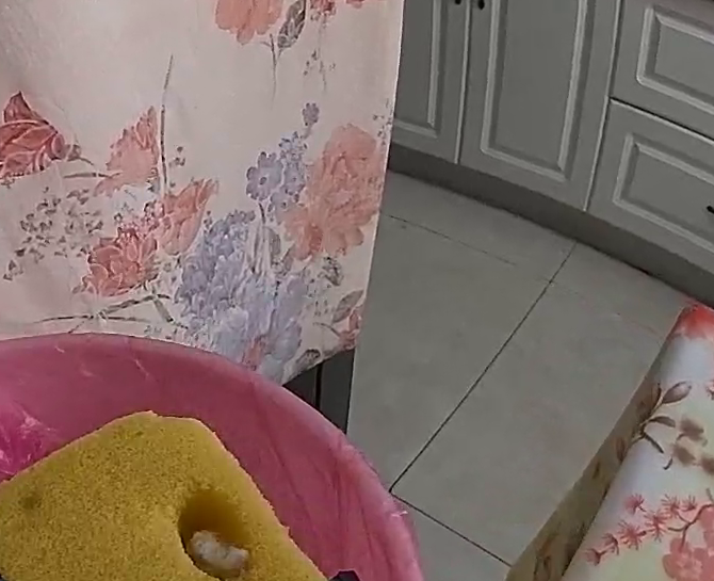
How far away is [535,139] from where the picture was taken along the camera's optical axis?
1.659 meters

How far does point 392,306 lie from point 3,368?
1227 mm

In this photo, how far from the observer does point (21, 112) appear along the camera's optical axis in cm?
27.2

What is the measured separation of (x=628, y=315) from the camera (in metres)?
1.493

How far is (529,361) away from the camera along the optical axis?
1.320 meters

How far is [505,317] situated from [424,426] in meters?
0.402

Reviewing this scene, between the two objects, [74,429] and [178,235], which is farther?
[178,235]

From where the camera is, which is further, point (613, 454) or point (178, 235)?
point (613, 454)

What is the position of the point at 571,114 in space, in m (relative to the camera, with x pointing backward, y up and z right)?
(-1.572, 0.454, 0.560)

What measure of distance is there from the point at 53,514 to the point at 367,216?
0.507 m

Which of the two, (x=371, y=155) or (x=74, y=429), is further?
(x=371, y=155)

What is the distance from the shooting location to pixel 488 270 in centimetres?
157.7

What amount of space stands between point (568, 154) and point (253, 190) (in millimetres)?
1356

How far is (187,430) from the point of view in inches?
4.93

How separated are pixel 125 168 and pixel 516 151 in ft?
4.983

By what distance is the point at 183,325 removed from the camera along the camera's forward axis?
41.8 cm

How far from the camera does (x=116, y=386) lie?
23.5cm

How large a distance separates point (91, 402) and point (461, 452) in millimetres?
944

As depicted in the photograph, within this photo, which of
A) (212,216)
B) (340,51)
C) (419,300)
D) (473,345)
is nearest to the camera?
(212,216)

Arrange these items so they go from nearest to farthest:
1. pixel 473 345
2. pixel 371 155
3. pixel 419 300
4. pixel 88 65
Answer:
pixel 88 65, pixel 371 155, pixel 473 345, pixel 419 300

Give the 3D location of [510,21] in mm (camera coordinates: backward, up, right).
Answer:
(-1534, 675, 419)

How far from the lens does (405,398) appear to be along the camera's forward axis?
1.205m

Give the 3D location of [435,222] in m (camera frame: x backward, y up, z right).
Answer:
(-1.745, 0.183, 0.212)
